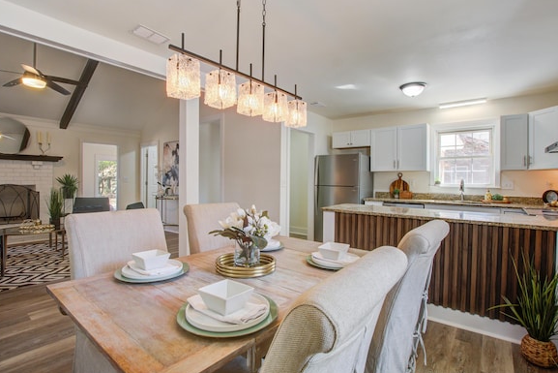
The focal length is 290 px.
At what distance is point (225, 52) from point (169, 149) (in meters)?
4.30

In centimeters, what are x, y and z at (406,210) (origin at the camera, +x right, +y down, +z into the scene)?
(126, 24, 283)

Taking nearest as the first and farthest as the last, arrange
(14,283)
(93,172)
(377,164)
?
(14,283) < (377,164) < (93,172)

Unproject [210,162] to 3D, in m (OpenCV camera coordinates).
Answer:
(-1.48, -0.53, 6.17)

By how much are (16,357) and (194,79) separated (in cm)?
212

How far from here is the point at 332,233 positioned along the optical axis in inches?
120

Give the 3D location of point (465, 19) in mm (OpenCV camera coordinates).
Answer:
(1391, -1242, 2112)

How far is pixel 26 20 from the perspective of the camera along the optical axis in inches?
80.6

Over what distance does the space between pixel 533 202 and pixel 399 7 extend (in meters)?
3.56

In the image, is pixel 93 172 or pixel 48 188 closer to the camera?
pixel 48 188

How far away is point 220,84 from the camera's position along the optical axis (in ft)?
5.56

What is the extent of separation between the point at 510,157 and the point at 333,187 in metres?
2.47

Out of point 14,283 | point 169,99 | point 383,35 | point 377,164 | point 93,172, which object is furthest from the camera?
point 93,172

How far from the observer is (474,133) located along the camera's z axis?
4401mm

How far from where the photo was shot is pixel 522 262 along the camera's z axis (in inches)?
82.4

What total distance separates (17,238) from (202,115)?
12.8 ft

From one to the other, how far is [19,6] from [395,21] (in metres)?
2.72

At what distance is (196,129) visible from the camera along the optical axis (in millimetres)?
3252

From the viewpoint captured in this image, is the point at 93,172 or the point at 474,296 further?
the point at 93,172

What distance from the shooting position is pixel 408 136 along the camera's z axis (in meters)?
4.62

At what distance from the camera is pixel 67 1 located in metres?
1.94

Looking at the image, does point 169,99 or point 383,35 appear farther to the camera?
point 169,99

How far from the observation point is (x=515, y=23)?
7.08 feet
